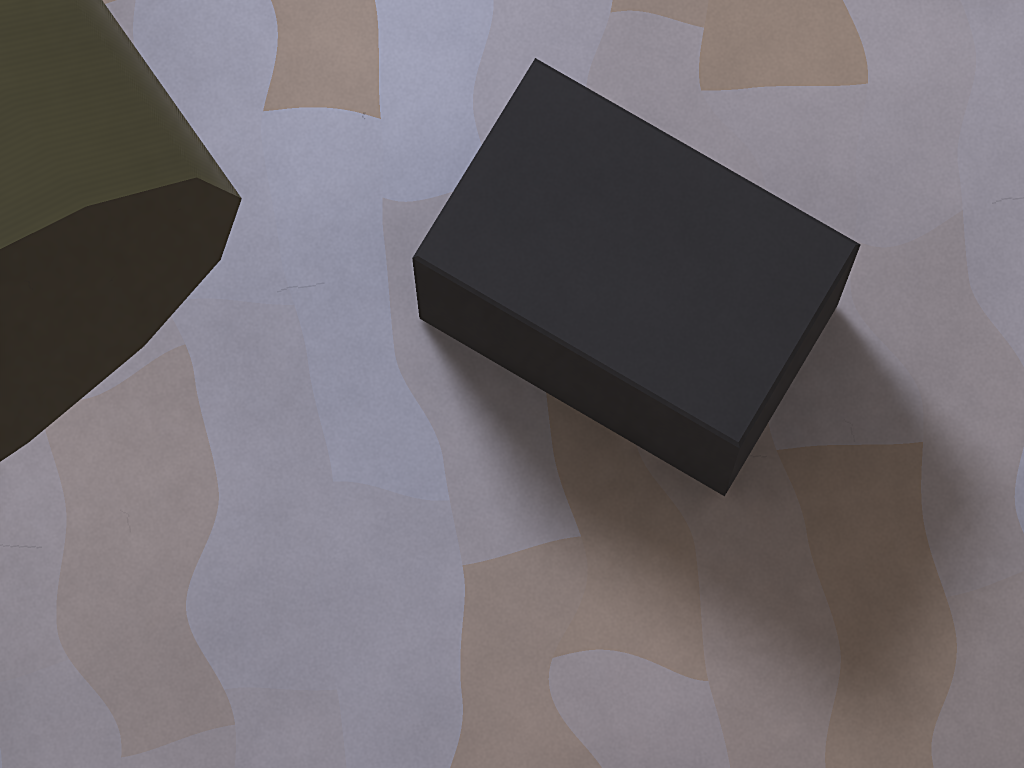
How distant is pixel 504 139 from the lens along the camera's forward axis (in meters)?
0.78

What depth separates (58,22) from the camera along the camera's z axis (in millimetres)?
392

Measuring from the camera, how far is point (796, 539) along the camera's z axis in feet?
2.69

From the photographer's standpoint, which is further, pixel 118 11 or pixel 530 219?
pixel 118 11

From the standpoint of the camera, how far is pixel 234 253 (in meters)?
0.83

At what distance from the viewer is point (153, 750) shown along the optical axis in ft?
2.66

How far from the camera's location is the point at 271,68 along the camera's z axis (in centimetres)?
83.9

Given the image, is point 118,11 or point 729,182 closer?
point 729,182

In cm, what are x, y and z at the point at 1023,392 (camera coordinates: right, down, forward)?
(10.8, 0.2, 82.5)

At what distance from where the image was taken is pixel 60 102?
1.260ft

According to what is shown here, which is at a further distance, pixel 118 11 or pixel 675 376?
pixel 118 11

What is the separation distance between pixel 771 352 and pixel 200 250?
1.174 ft

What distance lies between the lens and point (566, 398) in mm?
818

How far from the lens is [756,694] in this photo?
0.81 m

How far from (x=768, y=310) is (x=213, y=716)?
147mm

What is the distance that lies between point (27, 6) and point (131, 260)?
30 mm

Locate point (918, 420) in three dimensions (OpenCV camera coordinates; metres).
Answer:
(0.086, 0.008, 0.824)

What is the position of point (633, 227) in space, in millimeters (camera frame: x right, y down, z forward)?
(24, -31, 771)

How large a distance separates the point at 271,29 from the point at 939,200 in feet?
0.48

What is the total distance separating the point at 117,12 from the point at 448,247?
0.11 m

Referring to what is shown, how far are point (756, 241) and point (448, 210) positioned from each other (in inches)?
2.41
